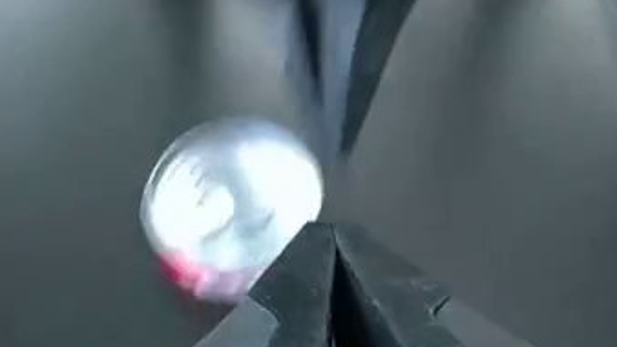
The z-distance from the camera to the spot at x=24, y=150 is 34.4 cm.
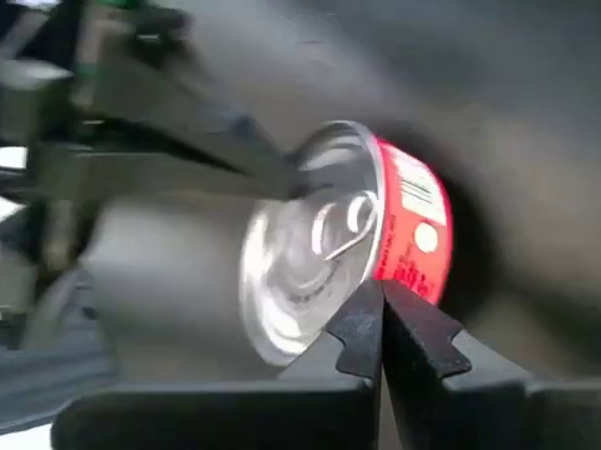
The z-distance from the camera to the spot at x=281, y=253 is 16.4 cm.
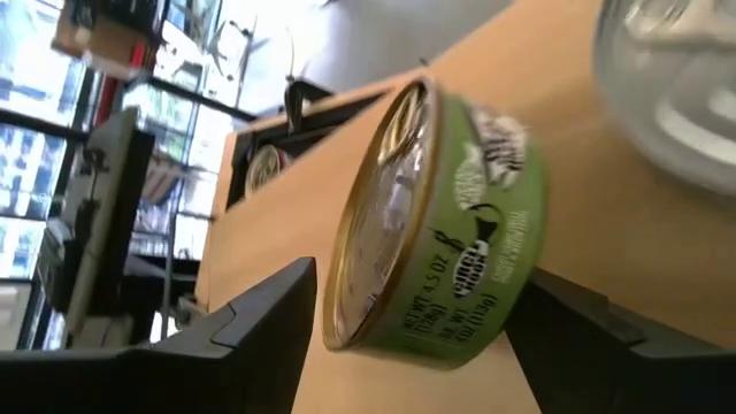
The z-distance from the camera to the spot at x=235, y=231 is 28.5 cm.
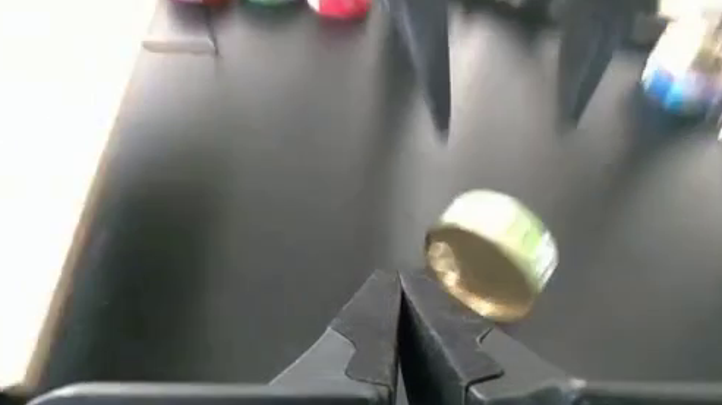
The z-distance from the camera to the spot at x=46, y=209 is 21.6 cm.
